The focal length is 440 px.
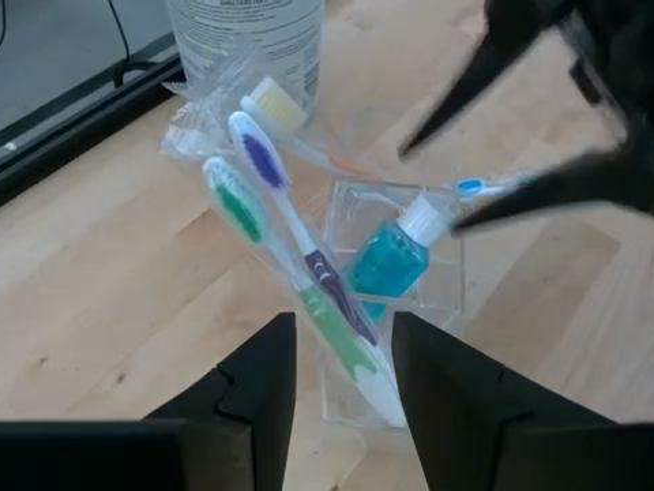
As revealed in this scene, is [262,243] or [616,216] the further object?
[616,216]

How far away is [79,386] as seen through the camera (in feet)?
0.832

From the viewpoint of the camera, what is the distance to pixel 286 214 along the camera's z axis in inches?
6.53

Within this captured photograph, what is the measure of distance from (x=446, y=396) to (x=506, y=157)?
326 mm

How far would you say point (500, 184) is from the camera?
0.347 meters

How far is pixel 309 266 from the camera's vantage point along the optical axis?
0.591 ft

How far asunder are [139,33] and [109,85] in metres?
0.325

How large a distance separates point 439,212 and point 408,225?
1.8 centimetres

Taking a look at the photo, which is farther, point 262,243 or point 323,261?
point 323,261

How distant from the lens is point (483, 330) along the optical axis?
287mm

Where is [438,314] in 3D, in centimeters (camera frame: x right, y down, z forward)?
(7.2, 4.5, 29.1)

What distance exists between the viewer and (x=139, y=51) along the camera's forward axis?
1.739m

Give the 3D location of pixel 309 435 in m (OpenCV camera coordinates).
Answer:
(-0.010, 0.108, 0.249)

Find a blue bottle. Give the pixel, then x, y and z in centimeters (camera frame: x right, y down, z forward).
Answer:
(387,263), at (3.3, 1.0, 24.8)

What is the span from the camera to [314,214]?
1.064 ft

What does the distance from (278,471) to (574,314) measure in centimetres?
27.5

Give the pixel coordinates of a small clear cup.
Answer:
[412,295]

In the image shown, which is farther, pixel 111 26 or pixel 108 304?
pixel 111 26

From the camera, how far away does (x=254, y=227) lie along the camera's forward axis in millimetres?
151
